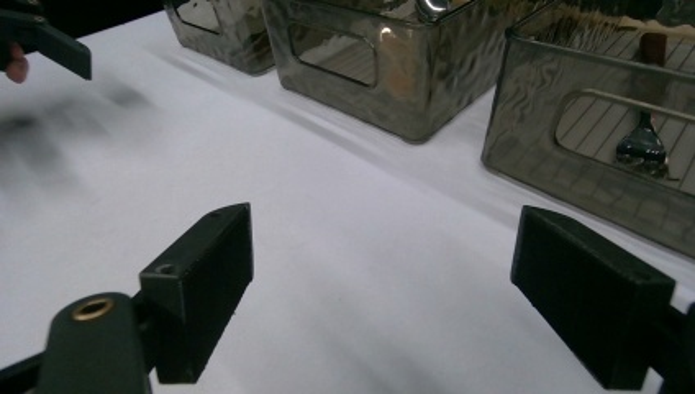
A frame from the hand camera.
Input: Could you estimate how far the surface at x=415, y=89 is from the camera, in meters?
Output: around 0.208 m
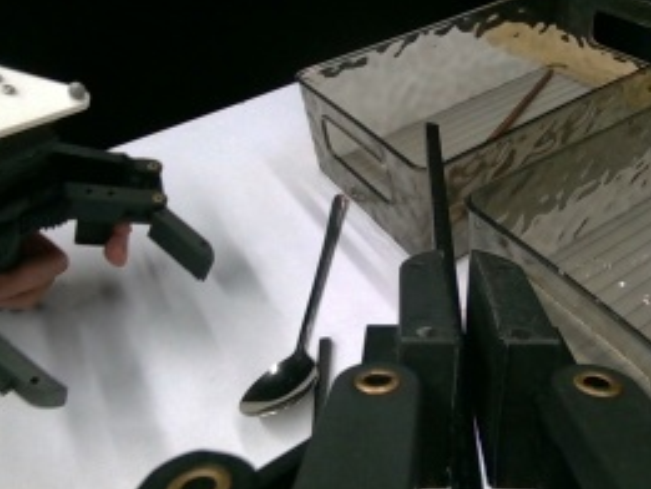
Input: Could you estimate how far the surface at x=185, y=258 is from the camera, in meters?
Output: around 0.310 m
